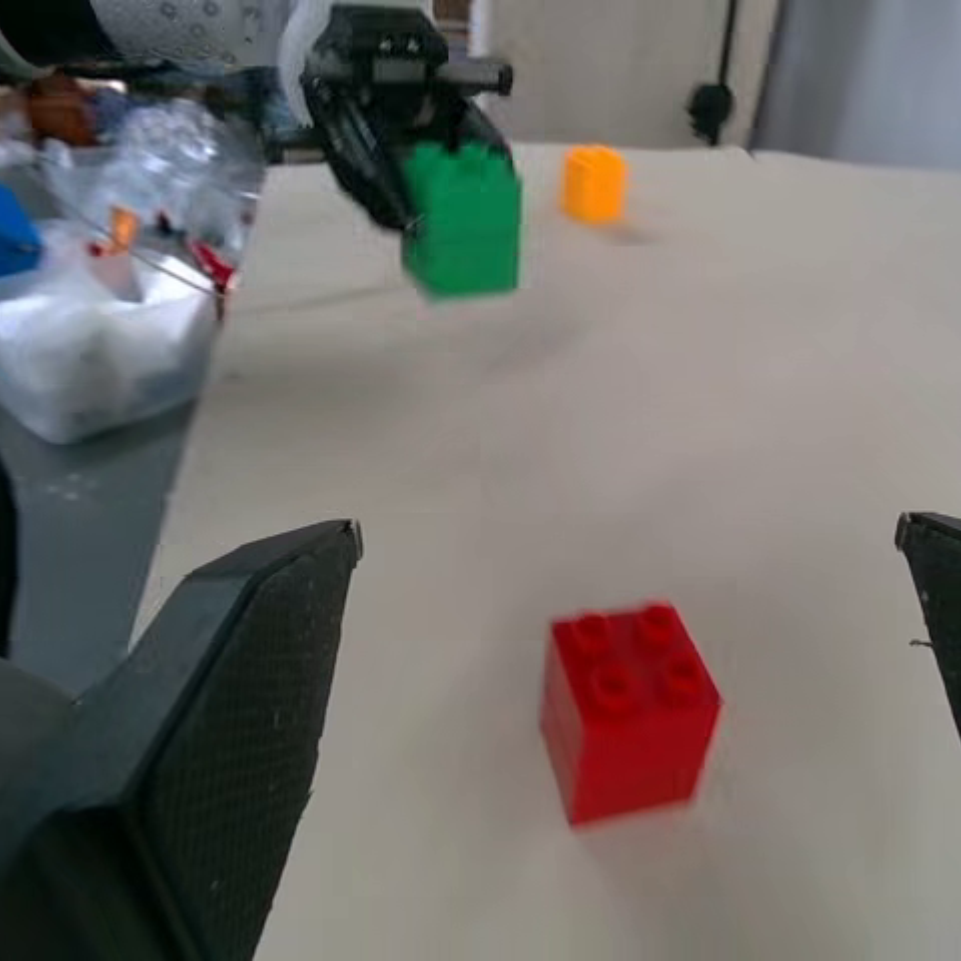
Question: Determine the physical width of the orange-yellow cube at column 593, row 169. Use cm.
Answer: Approx. 4.2 centimetres.

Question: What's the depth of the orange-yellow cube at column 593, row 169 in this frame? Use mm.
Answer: Approx. 515 millimetres.

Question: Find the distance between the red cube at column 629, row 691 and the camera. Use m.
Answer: Approx. 0.171 metres.

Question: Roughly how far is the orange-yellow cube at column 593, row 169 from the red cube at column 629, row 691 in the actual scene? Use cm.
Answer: Approx. 42.5 centimetres.

